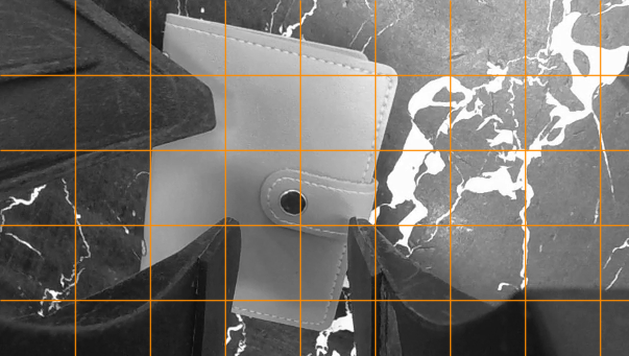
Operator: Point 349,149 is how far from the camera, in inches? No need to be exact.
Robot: About 6 inches from the camera.
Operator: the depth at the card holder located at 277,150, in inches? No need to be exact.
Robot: 6 inches.
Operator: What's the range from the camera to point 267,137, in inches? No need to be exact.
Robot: Close to 6 inches.
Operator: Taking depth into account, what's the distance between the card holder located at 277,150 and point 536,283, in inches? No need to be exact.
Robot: About 4 inches apart.
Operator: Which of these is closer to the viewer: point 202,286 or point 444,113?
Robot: Point 202,286 is closer to the camera.
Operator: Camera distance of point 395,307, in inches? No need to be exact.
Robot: 3 inches from the camera.
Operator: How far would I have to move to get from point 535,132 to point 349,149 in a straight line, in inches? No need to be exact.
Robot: roughly 3 inches
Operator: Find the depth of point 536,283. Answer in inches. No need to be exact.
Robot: Somewhere near 7 inches.
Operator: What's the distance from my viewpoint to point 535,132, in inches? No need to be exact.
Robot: Looks like 6 inches.
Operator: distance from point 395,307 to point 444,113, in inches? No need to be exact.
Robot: About 4 inches apart.
